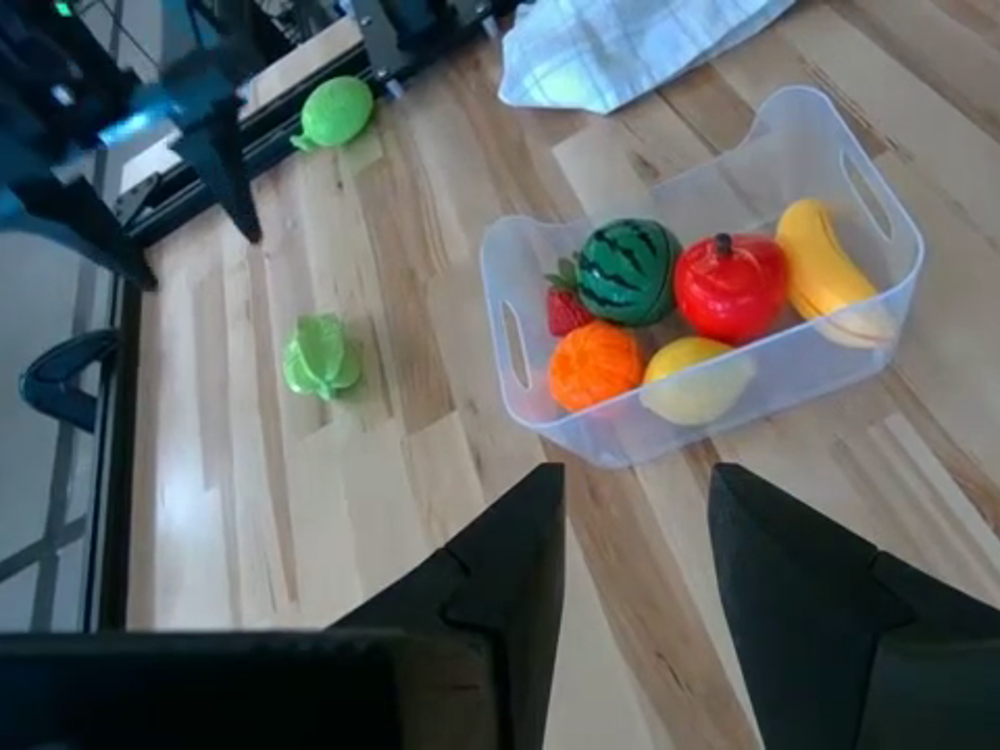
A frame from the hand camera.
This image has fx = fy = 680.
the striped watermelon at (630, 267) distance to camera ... 34.3 centimeters
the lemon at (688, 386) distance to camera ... 29.6 centimeters
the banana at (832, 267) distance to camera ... 32.6 centimeters
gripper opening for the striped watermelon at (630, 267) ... 4.8 centimeters
